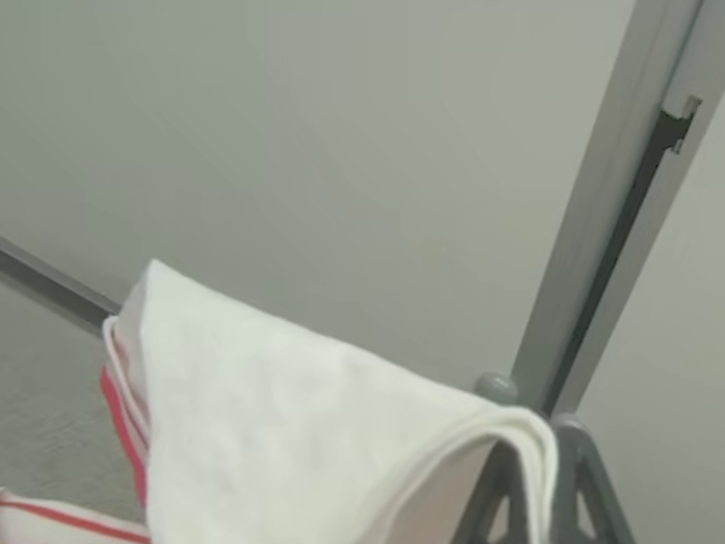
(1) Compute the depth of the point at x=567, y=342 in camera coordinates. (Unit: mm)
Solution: The camera is 526 mm from the point at x=567, y=342.
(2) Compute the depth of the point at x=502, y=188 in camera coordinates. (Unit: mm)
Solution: The camera is 502 mm from the point at x=502, y=188.
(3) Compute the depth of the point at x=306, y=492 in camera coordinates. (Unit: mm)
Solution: The camera is 114 mm from the point at x=306, y=492.
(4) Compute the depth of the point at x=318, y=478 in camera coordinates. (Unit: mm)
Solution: The camera is 114 mm from the point at x=318, y=478.
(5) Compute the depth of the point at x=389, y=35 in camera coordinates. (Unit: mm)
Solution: The camera is 514 mm from the point at x=389, y=35.
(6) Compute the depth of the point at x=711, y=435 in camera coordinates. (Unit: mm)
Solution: The camera is 461 mm from the point at x=711, y=435.
